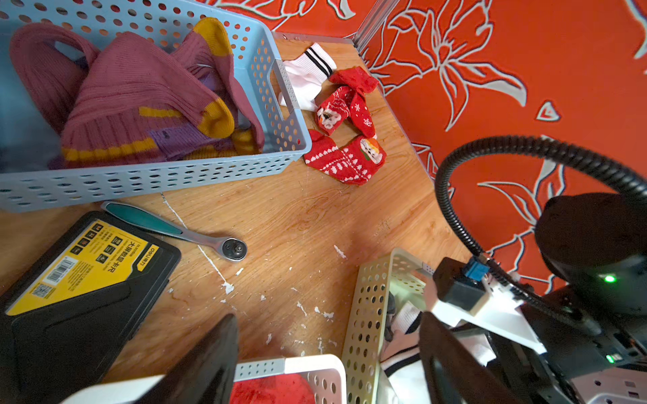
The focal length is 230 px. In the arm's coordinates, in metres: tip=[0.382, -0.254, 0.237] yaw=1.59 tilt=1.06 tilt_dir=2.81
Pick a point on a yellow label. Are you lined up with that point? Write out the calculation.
Yellow label: at (153, 248)
Where the gripper would land, going straight down: (227, 324)
Offset right in the picture ≈ -0.086 m
Offset up in the picture ≈ 0.062 m
Picture right, in the arm's axes = (cos(yaw), sin(yaw)) = (cos(1.59), sin(1.59)) = (-0.019, 1.000)
Picture up, in the arm's axes = (-sin(yaw), cos(yaw)) = (-1.000, -0.019)
Move = offset right * picture right + offset up * picture up = -0.086 * (-0.019, 1.000) + 0.062 * (-1.000, -0.019) = (-0.060, -0.087) m
New position = tip + move = (0.382, -0.254) + (-0.060, -0.087) = (0.322, -0.341) m
Distance to move = sqrt((-0.060)^2 + (-0.087)^2) = 0.106 m
Lined up (within 0.02 m)? 0.106 >= 0.02, so no
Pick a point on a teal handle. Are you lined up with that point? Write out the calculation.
Teal handle: at (135, 216)
Where the gripper would land, going straight down: (227, 324)
Offset right in the picture ≈ -0.111 m
Offset up in the picture ≈ 0.092 m
Picture right, in the arm's axes = (cos(yaw), sin(yaw)) = (cos(1.59), sin(1.59)) = (-0.019, 1.000)
Picture up, in the arm's axes = (-sin(yaw), cos(yaw)) = (-1.000, -0.019)
Move = offset right * picture right + offset up * picture up = -0.111 * (-0.019, 1.000) + 0.092 * (-1.000, -0.019) = (-0.090, -0.113) m
New position = tip + move = (0.382, -0.254) + (-0.090, -0.113) = (0.292, -0.367) m
Distance to move = sqrt((-0.090)^2 + (-0.113)^2) = 0.144 m
Lined up (within 0.02 m)? 0.144 >= 0.02, so no
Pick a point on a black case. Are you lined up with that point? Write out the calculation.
Black case: at (64, 341)
Where the gripper would land, going straight down: (227, 324)
Offset right in the picture ≈ -0.122 m
Offset up in the picture ≈ -0.011 m
Picture right, in the arm's axes = (cos(yaw), sin(yaw)) = (cos(1.59), sin(1.59)) = (-0.019, 1.000)
Picture up, in the arm's axes = (-sin(yaw), cos(yaw)) = (-1.000, -0.019)
Move = offset right * picture right + offset up * picture up = -0.122 * (-0.019, 1.000) + (-0.011) * (-1.000, -0.019) = (0.013, -0.122) m
New position = tip + move = (0.382, -0.254) + (0.013, -0.122) = (0.395, -0.376) m
Distance to move = sqrt(0.013^2 + (-0.122)^2) = 0.123 m
Lined up (within 0.02 m)? 0.123 >= 0.02, so no
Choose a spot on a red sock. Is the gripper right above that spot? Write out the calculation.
Red sock: at (351, 163)
Where the gripper would land, going straight down: (227, 324)
Offset right in the picture ≈ 0.176 m
Offset up in the picture ≈ 0.261 m
Picture right, in the arm's axes = (cos(yaw), sin(yaw)) = (cos(1.59), sin(1.59)) = (-0.019, 1.000)
Picture up, in the arm's axes = (-sin(yaw), cos(yaw)) = (-1.000, -0.019)
Move = offset right * picture right + offset up * picture up = 0.176 * (-0.019, 1.000) + 0.261 * (-1.000, -0.019) = (-0.264, 0.171) m
New position = tip + move = (0.382, -0.254) + (-0.264, 0.171) = (0.118, -0.083) m
Distance to move = sqrt((-0.264)^2 + 0.171^2) = 0.315 m
Lined up (within 0.02 m)? 0.315 >= 0.02, so no
